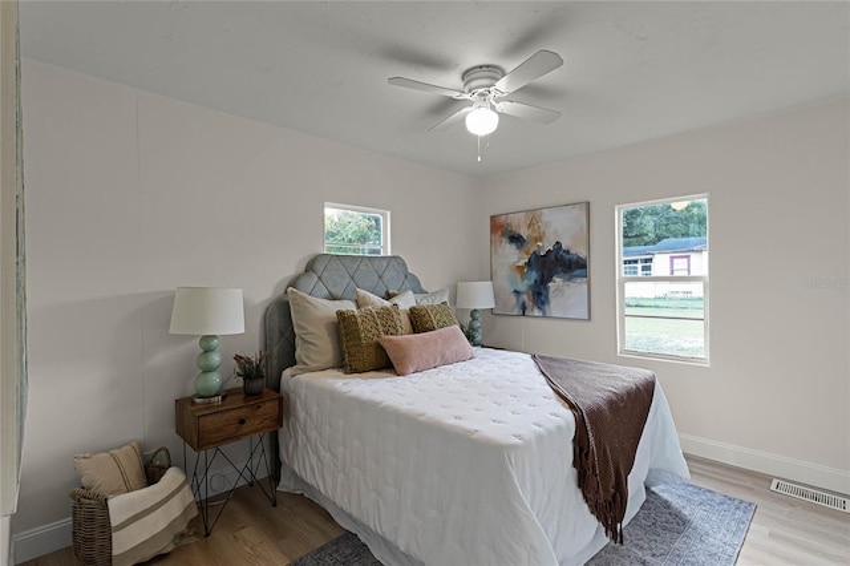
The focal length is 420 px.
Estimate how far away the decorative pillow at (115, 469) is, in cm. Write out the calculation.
Edges: (79, 481), (143, 465)
Actual size ≈ 34.8 cm
Size in pixels = √((143 − 79)² + (481 − 465)²) = 66 px
Depth = focal length × actual size / size in pixels = 420 × 34.8 / 66 = 221.5 cm
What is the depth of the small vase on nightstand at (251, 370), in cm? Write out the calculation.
Edges: (249, 355), (249, 395)
Actual size ≈ 25.1 cm
Size in pixels = 395 − 355 = 40 px
Depth = focal length × actual size / size in pixels = 420 × 25.1 / 40 = 263.6 cm
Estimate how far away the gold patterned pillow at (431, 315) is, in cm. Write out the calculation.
Edges: (410, 321), (453, 313)
Actual size ≈ 33.1 cm
Size in pixels = √((453 − 410)² + (321 − 313)²) = 44 px
Depth = focal length × actual size / size in pixels = 420 × 33.1 / 44 = 316.0 cm
